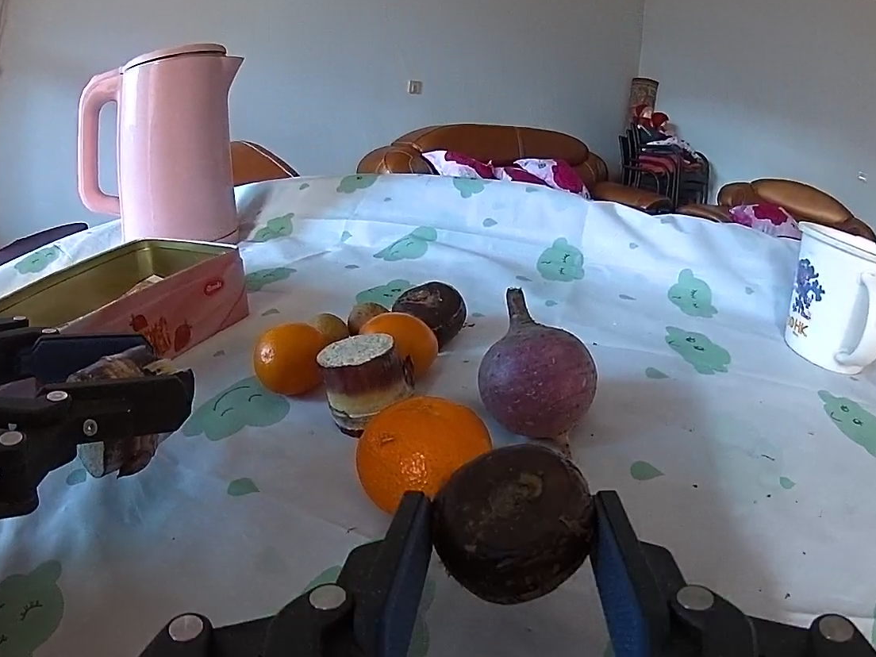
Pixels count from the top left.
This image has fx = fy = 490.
To guide a person at the camera from the pink kettle to the white mug, do I say go right or left?
A. right B. left
A

Using a depth slice that isolates whichever of the pink kettle and the purple beet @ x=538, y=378 is nearer, would the slice contain the purple beet?
A. no B. yes
B

One statement says the pink kettle is right of the image centre; another says it is left. Which should be rejected, the second or the first?
A. the first B. the second
A

Suppose someone mistakenly exchanged the positions of the round dark brown fruit @ x=511, y=528 and the white mug. Would the white mug end up on the left or right of the round dark brown fruit @ x=511, y=528 from this camera's view?
A. right B. left
B

